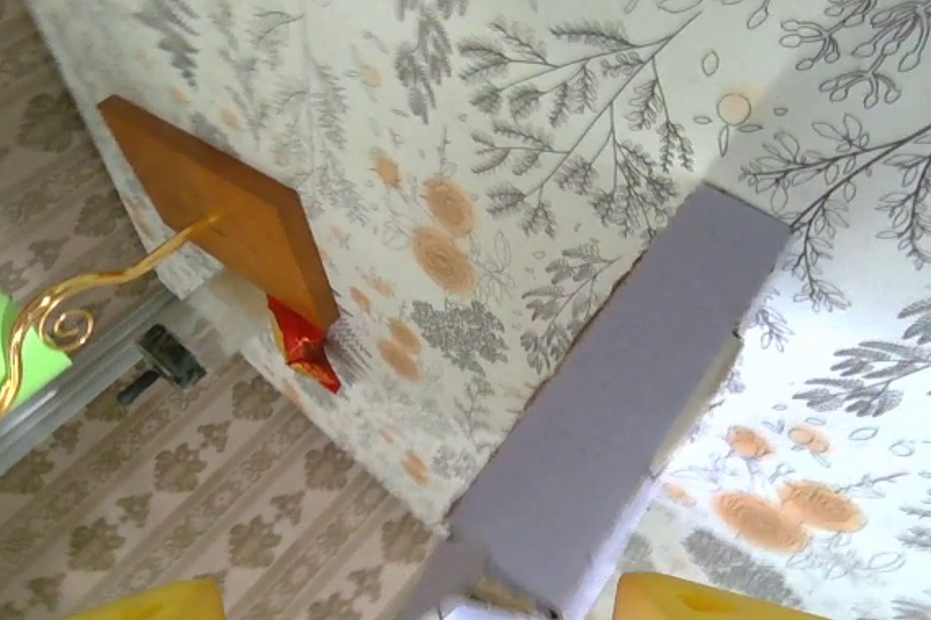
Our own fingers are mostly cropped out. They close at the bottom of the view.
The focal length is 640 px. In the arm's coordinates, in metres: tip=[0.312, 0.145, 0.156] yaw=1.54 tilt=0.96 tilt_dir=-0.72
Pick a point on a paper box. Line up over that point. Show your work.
Paper box: at (620, 431)
Where the gripper would land: (860, 60)
Gap right in the picture ≈ 0.008 m (measured in the arm's xy plane; from this camera angle, the point appears left of the landing spot)
Gap up in the picture ≈ -0.043 m
Picture right, in the arm's axes = (cos(yaw), sin(yaw)) = (cos(1.54), sin(1.54)) = (0.031, 1.000)
Picture up, in the arm's axes = (-sin(yaw), cos(yaw)) = (-1.000, 0.031)
Move = gap right * picture right + gap up * picture up = 0.008 * (0.031, 1.000) + (-0.043) * (-1.000, 0.031) = (0.043, 0.007) m
Target = tip + move = (0.312, 0.145) + (0.043, 0.007) = (0.355, 0.152) m
Distance to move = sqrt(0.043^2 + 0.007^2) = 0.044 m
Already lined up (within 0.02 m)? 0.044 >= 0.02, so no
